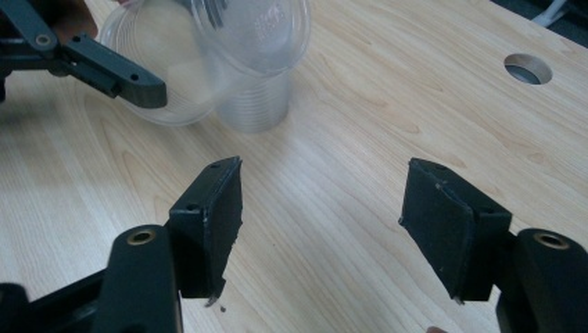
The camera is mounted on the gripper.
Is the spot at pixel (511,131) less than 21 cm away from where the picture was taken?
No
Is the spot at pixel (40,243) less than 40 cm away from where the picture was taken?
Yes
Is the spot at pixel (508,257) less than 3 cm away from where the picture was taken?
No
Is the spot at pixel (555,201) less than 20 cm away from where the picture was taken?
No
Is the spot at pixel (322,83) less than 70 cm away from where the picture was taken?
Yes
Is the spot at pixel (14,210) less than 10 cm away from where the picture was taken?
No
